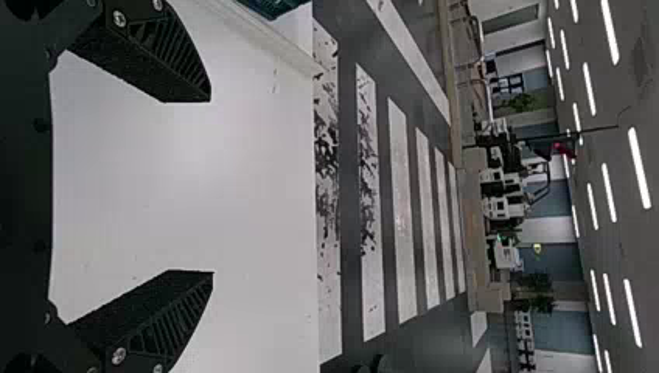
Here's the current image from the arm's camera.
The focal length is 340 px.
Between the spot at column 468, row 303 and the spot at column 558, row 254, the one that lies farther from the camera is the spot at column 558, row 254.
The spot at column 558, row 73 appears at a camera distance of 10.89 meters.
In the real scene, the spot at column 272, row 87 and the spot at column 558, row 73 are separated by 13.08 meters, point to point.
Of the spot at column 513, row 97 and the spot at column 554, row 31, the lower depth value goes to the spot at column 554, row 31.
